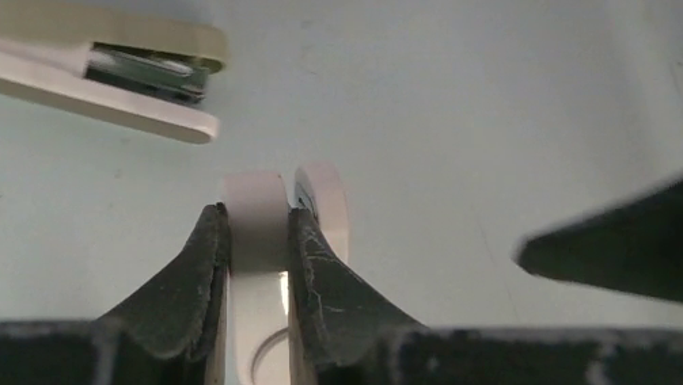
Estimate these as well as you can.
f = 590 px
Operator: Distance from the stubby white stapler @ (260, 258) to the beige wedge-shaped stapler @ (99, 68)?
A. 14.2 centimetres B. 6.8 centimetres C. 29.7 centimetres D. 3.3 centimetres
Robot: A
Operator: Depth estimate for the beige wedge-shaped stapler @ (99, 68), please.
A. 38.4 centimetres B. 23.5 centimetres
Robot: B
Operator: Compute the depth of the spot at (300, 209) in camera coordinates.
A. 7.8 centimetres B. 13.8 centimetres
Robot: B
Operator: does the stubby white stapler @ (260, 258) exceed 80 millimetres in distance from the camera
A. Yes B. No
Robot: A
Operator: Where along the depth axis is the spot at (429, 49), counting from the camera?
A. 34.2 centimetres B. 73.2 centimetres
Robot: A
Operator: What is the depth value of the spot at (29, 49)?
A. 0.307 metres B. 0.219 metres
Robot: B
